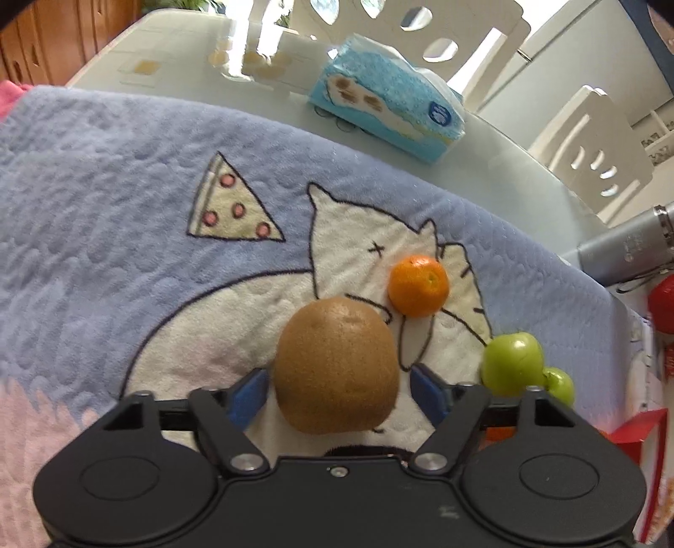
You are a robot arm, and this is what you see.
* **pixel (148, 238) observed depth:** 143 mm.
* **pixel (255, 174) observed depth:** 172 mm.
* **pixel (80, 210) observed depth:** 127 mm.
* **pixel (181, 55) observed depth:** 213 mm.
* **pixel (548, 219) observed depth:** 347 mm.
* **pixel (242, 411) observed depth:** 105 mm.
